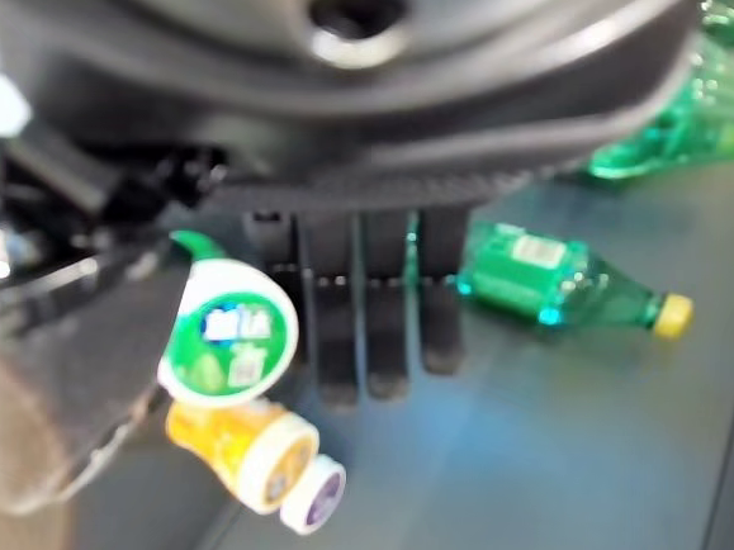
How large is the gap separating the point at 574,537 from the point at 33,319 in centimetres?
34.7

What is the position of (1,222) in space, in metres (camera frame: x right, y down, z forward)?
(-0.060, -0.008, 0.062)

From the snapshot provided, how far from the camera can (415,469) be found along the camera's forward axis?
1.017 feet

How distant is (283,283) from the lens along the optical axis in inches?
5.84

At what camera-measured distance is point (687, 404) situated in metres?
0.315

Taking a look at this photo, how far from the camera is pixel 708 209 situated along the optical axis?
430mm

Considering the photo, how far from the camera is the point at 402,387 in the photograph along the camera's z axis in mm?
129

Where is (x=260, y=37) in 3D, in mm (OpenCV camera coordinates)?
(-13, -29, 48)

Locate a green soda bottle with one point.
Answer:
(562, 281)

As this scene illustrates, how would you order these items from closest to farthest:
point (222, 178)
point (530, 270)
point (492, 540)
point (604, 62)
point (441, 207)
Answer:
point (604, 62), point (222, 178), point (441, 207), point (492, 540), point (530, 270)

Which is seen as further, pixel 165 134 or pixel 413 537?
pixel 413 537

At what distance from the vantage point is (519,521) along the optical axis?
0.282 metres

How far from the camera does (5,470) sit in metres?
0.075

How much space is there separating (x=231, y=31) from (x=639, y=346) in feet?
1.362

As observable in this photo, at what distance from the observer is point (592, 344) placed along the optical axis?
0.357 meters

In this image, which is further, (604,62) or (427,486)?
(427,486)

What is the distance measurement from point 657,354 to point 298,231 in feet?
1.214

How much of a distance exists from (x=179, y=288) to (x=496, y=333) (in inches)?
13.25

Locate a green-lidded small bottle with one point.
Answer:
(225, 333)
